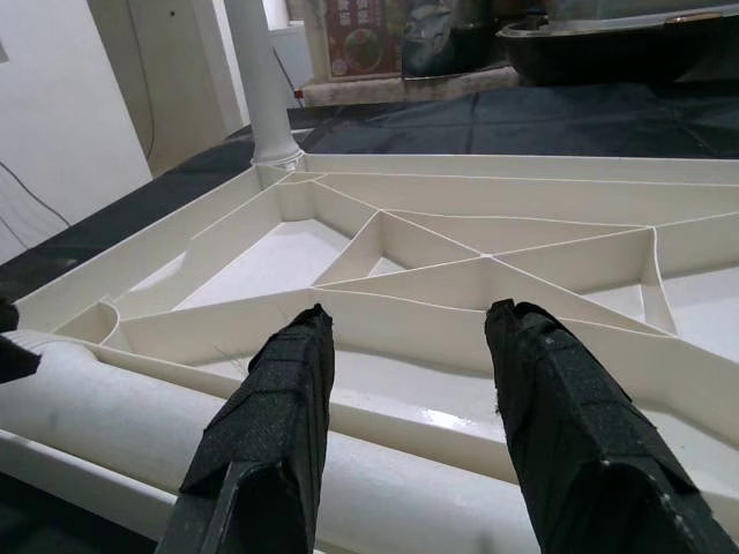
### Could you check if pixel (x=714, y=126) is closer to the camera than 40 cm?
No.

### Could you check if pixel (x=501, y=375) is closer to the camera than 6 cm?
No.

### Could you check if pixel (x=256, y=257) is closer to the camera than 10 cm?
No.

